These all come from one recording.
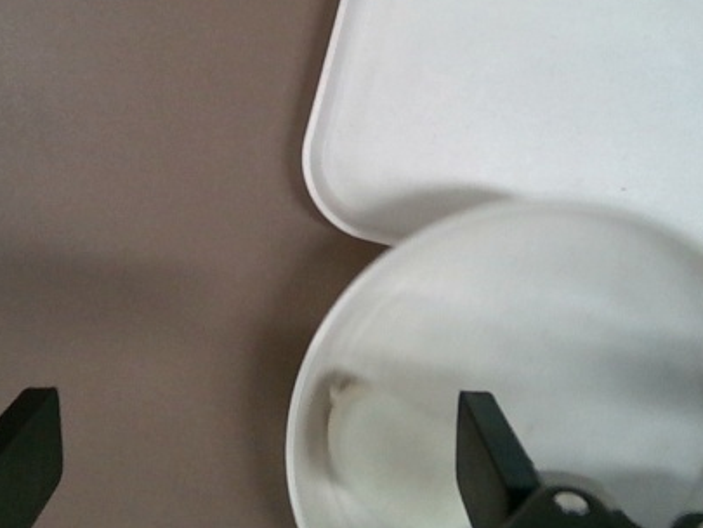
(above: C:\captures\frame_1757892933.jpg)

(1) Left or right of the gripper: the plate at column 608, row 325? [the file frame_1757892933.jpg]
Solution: Right.
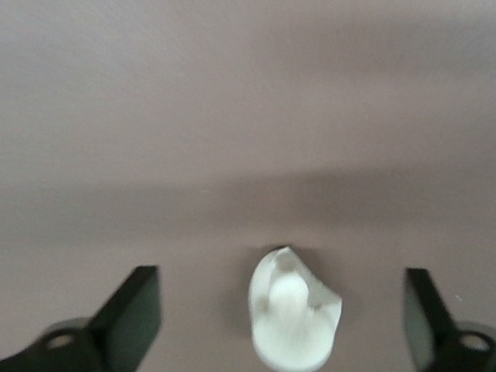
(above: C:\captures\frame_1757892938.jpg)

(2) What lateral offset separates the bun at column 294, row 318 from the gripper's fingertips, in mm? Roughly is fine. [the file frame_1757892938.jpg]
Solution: Right 2 millimeters.
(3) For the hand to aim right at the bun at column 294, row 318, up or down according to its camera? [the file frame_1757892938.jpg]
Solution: Down.
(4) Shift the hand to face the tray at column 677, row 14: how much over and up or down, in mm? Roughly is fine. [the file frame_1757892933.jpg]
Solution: Right 178 millimeters, up 122 millimeters.
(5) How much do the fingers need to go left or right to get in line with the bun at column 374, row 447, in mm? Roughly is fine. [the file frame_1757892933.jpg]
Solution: Right 41 millimeters.
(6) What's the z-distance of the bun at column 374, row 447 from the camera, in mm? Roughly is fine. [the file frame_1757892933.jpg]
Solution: 278 millimeters.
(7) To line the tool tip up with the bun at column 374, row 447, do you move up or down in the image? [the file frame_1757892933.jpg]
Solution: Down.
